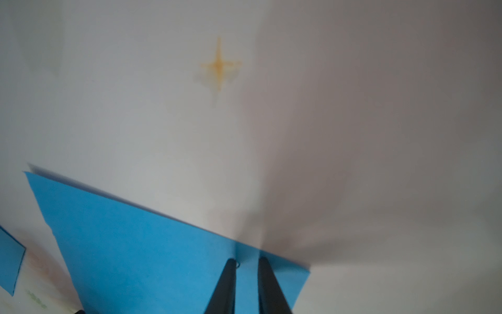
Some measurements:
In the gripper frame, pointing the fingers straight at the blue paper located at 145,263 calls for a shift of 8 centimeters left and 3 centimeters down.
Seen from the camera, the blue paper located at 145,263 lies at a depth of 13 centimeters.
